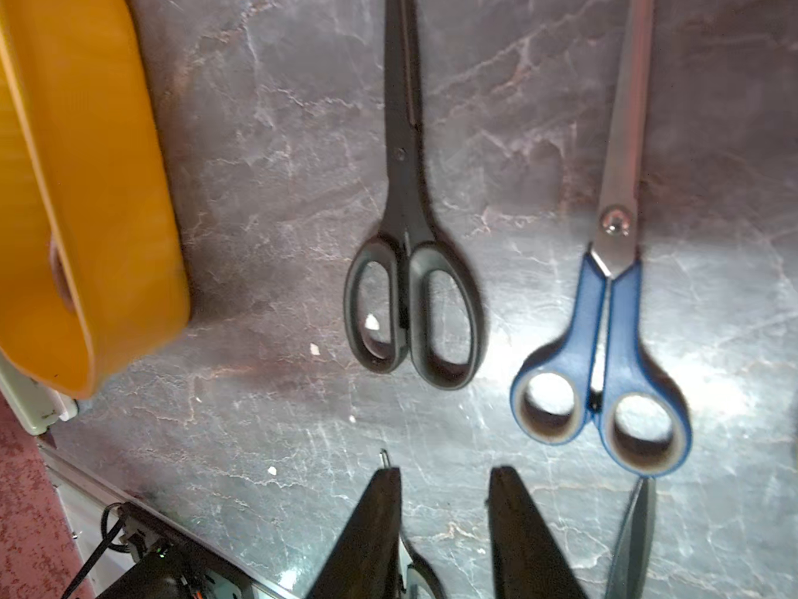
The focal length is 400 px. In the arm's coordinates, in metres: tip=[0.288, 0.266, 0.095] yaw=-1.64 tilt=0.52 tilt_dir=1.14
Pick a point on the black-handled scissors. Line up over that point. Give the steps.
Black-handled scissors: at (405, 248)
Spot straight below the gripper: (535, 343)
Error right in the picture: about -0.059 m
Error up in the picture: about 0.033 m
Picture right, in the arm's axes = (cos(yaw), sin(yaw)) = (cos(-1.64), sin(-1.64)) = (-0.069, -0.998)
Picture up, in the arm's axes = (-sin(yaw), cos(yaw)) = (0.998, -0.069)
Move = error right * picture right + error up * picture up = -0.059 * (-0.069, -0.998) + 0.033 * (0.998, -0.069) = (0.037, 0.057) m
New position = tip + move = (0.288, 0.266) + (0.037, 0.057) = (0.325, 0.323) m
Length of the move = sqrt(0.037^2 + 0.057^2) = 0.068 m
Lined up before the move (within 0.02 m)? 0.068 >= 0.02, so no
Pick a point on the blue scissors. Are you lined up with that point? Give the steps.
Blue scissors: at (611, 265)
Spot straight below the gripper: (535, 343)
Error right in the picture: about 0.026 m
Error up in the picture: about 0.037 m
Picture right, in the arm's axes = (cos(yaw), sin(yaw)) = (cos(-1.64), sin(-1.64)) = (-0.069, -0.998)
Picture up, in the arm's axes = (-sin(yaw), cos(yaw)) = (0.998, -0.069)
Move = error right * picture right + error up * picture up = 0.026 * (-0.069, -0.998) + 0.037 * (0.998, -0.069) = (0.035, -0.029) m
New position = tip + move = (0.288, 0.266) + (0.035, -0.029) = (0.323, 0.237) m
Length of the move = sqrt(0.035^2 + (-0.029)^2) = 0.045 m
Lined up (within 0.02 m)? 0.045 >= 0.02, so no
